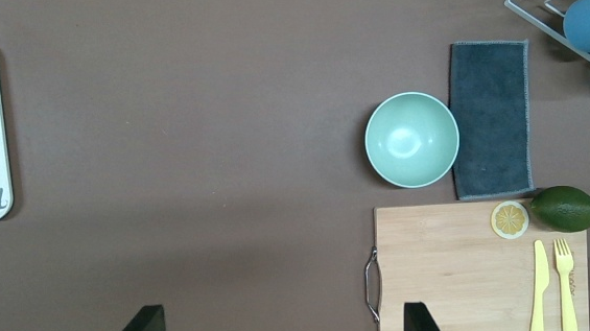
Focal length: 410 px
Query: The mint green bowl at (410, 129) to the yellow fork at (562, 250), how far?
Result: 12 in
